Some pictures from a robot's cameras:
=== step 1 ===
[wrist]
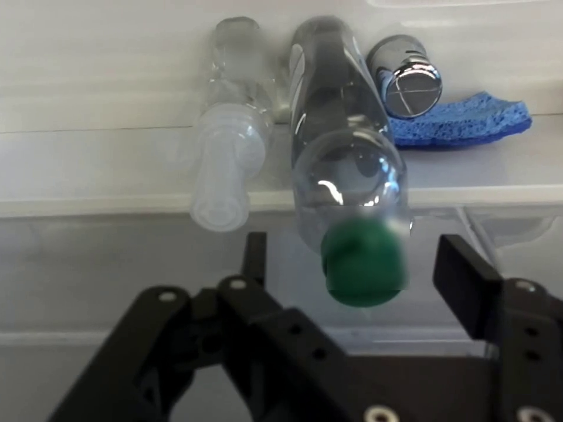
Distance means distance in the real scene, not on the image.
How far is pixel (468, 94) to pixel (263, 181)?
About 18.7 cm.
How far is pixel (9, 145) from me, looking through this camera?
About 35.4 cm.
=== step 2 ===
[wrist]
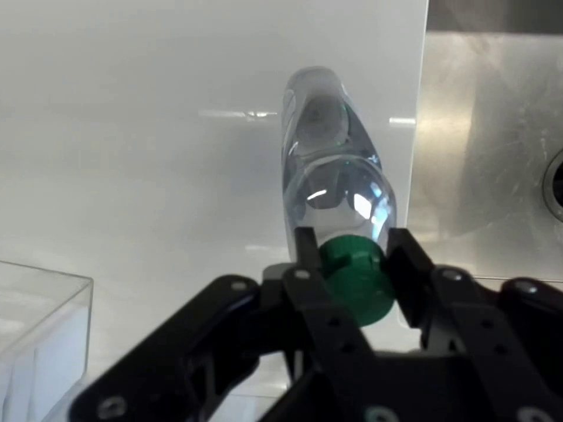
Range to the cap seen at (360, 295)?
About 15.8 cm.
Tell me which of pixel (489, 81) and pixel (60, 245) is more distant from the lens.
Pixel (489, 81).
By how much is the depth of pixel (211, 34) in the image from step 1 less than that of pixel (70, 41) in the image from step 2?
7.4 cm.
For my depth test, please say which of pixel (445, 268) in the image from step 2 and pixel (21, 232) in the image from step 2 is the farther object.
Pixel (21, 232) in the image from step 2.
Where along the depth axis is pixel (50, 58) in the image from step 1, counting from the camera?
About 33.4 cm.
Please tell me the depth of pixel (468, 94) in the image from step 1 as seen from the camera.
About 35.1 cm.
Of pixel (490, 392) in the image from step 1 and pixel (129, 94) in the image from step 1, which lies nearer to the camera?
Pixel (490, 392) in the image from step 1.
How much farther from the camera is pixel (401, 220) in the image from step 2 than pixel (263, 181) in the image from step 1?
12.7 cm.
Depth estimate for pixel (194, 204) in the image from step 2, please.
About 42.6 cm.
